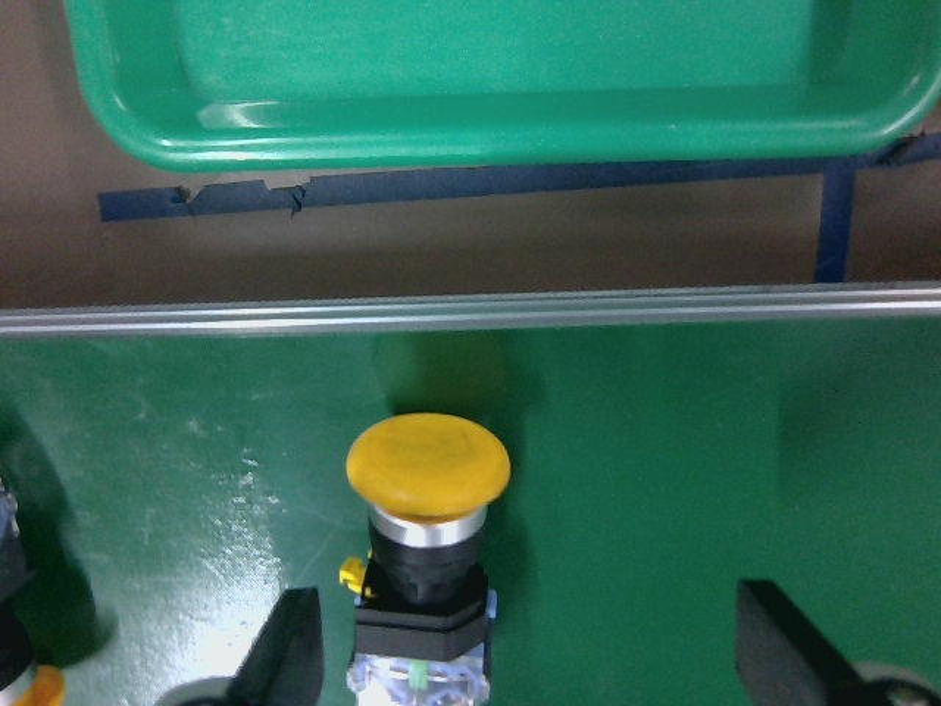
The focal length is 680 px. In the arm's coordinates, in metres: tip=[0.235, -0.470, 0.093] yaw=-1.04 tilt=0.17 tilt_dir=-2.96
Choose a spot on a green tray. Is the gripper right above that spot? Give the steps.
Green tray: at (200, 84)
Where the gripper would land: (523, 538)
Error right in the image: about -0.103 m
Error up in the image: about 0.128 m
Image right, in the arm's axes = (cos(yaw), sin(yaw)) = (cos(-1.04), sin(-1.04)) = (0.506, -0.862)
Image up, in the arm's axes = (-sin(yaw), cos(yaw)) = (0.862, 0.506)
Move = error right * image right + error up * image up = -0.103 * (0.506, -0.862) + 0.128 * (0.862, 0.506) = (0.058, 0.154) m
New position = tip + move = (0.235, -0.470) + (0.058, 0.154) = (0.293, -0.316) m
Length of the move = sqrt(0.058^2 + 0.154^2) = 0.165 m
Lined up (within 0.02 m)? 0.165 >= 0.02, so no
